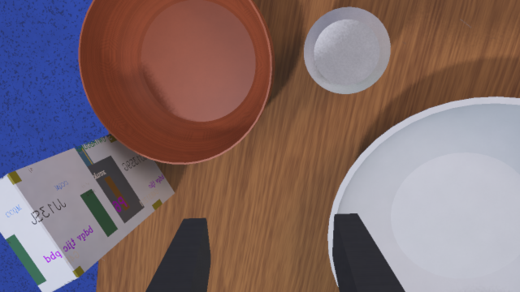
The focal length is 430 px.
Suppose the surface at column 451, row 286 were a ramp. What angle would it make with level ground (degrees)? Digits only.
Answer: 33
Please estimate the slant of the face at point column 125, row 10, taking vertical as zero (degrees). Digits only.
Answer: 26
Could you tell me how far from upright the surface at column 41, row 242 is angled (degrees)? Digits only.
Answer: 90
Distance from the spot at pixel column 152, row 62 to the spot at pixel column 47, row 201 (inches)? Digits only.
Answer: 5
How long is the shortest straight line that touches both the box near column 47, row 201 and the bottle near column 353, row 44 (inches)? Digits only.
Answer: 6
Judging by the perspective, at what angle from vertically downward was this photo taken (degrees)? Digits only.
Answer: 17
